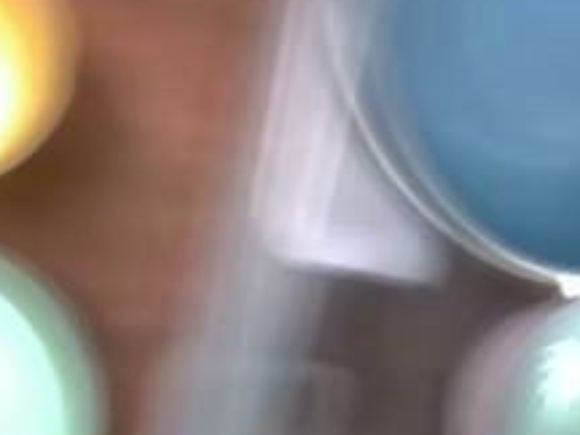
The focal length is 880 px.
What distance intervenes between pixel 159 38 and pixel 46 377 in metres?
0.132

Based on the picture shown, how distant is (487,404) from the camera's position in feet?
1.190

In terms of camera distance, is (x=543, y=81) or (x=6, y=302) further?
(x=543, y=81)

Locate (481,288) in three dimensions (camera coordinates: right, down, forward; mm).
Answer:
(80, 29, 370)

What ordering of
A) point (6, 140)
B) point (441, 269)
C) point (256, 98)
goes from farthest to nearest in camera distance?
1. point (441, 269)
2. point (256, 98)
3. point (6, 140)

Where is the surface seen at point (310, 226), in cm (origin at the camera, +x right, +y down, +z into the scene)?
(0.7, 0.3, 34.4)

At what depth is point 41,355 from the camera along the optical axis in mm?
315

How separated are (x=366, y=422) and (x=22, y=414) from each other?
0.135m

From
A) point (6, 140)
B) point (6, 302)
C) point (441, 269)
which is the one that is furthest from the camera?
point (441, 269)

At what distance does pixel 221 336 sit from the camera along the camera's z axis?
1.101 feet

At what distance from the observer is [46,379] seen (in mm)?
316

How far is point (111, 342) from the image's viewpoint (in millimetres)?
323

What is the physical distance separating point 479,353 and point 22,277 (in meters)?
0.188

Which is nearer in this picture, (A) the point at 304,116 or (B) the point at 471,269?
(A) the point at 304,116

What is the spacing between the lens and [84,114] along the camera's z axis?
31.6cm

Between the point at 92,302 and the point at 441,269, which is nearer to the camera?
the point at 92,302

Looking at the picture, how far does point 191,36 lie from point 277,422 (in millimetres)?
153

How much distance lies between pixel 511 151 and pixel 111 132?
16.3 cm

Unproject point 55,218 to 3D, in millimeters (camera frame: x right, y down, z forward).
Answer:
(-86, 0, 315)

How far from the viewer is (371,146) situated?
0.351m

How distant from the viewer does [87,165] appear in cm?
31.8

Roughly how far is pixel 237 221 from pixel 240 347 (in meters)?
0.049

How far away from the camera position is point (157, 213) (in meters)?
0.327
